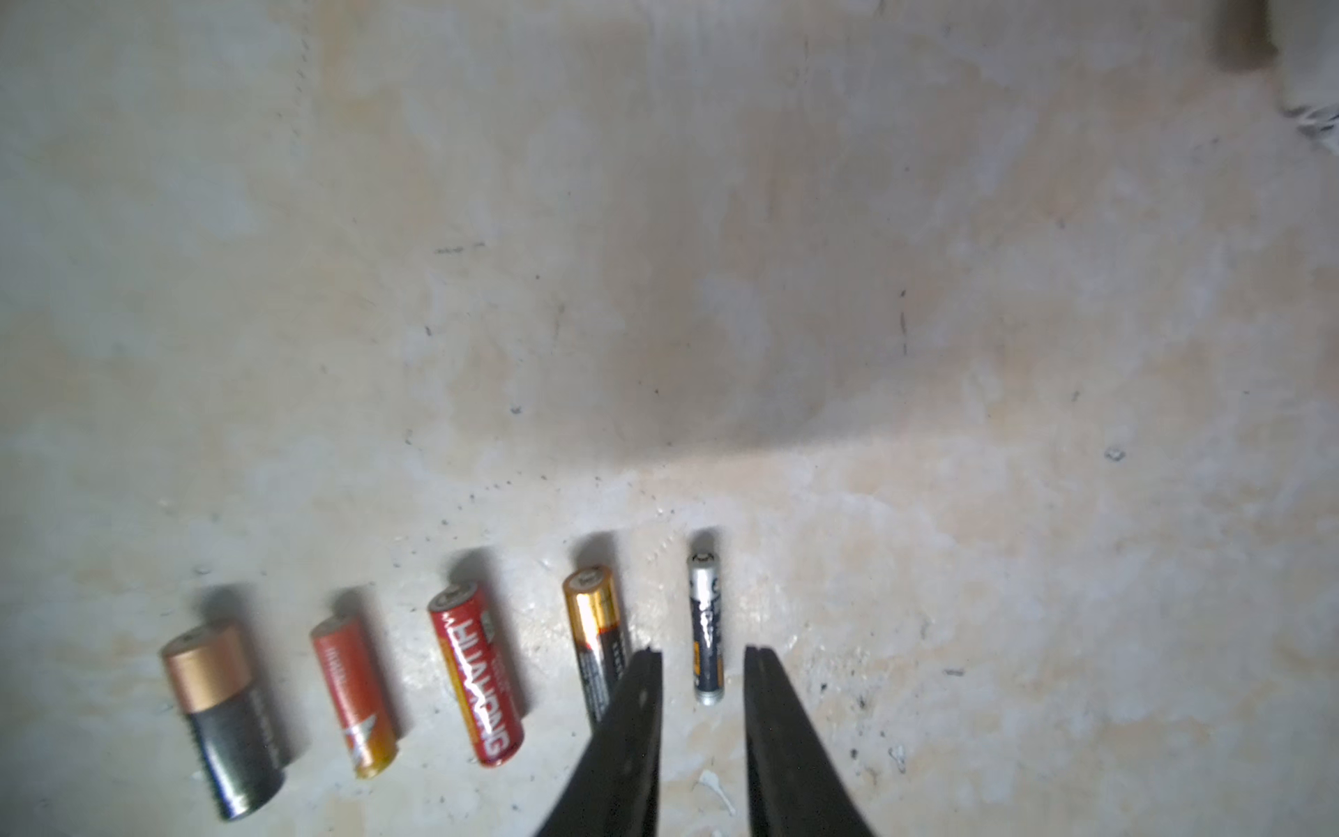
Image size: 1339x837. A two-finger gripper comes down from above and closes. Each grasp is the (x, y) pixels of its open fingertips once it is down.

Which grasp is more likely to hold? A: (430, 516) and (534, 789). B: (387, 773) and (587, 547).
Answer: A

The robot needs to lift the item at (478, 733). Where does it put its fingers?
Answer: [[424, 680], [545, 643]]

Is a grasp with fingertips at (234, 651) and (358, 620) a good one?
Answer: No

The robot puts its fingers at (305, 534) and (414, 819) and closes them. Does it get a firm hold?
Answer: Yes

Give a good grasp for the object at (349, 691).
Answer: [[305, 700], [424, 671]]

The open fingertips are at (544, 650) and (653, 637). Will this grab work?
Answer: Yes

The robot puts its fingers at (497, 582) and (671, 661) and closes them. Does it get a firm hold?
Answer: No

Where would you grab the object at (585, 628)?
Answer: [[538, 644], [660, 617]]

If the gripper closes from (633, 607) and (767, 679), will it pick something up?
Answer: No

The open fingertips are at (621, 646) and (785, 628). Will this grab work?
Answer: No

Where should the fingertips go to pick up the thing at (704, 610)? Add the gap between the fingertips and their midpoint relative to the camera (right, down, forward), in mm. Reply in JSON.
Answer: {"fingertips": [[653, 626], [755, 618]], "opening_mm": 32, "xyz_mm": [8, 60, 143]}

